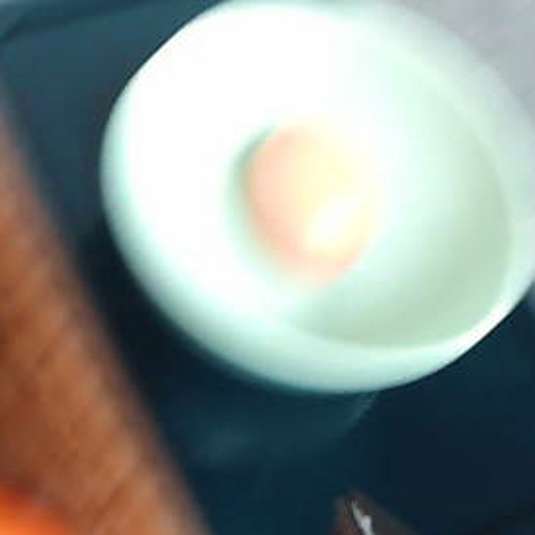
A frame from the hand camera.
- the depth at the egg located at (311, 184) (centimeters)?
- 33.9cm
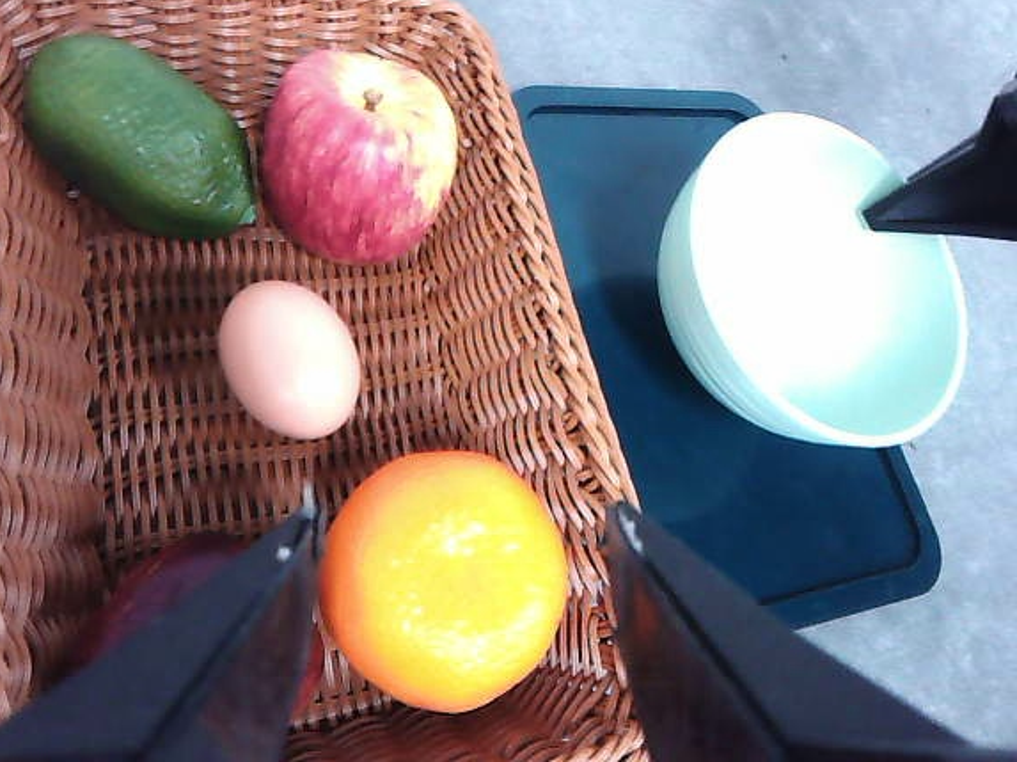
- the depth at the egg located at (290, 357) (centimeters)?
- 26.4cm
